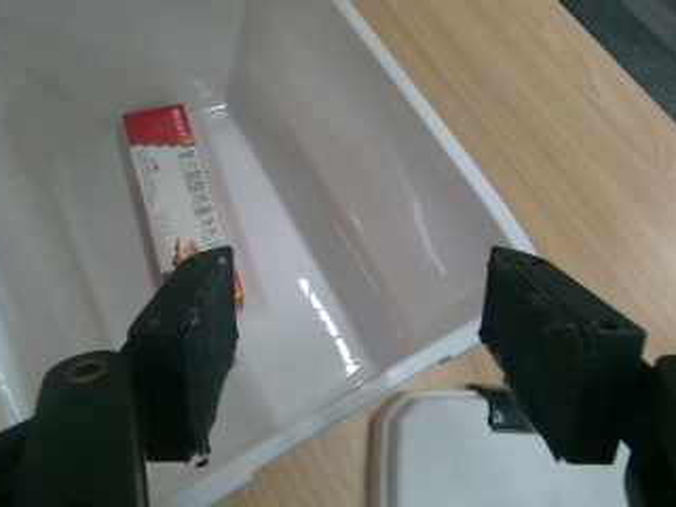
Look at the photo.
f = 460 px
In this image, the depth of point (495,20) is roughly 42.0 cm.
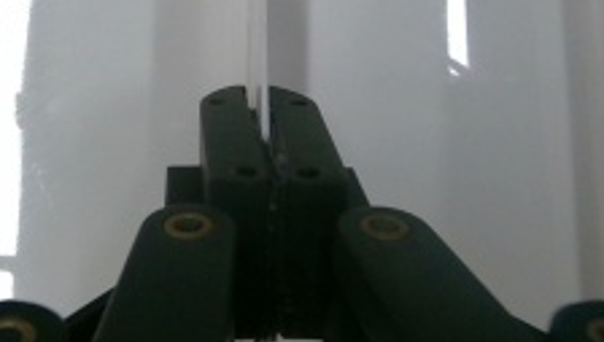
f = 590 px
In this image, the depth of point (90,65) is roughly 18.3 cm.
